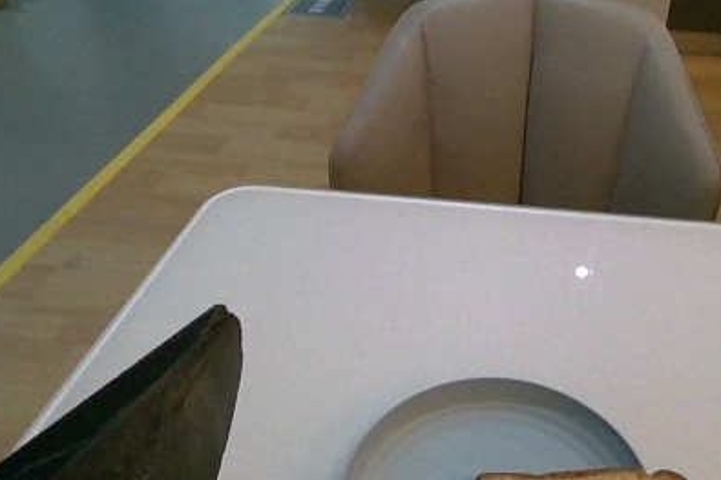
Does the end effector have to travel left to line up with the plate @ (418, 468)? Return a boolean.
true

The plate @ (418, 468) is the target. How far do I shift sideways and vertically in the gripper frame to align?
left 4.3 centimeters, down 34.4 centimeters

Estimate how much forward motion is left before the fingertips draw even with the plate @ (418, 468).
about 25.3 centimeters

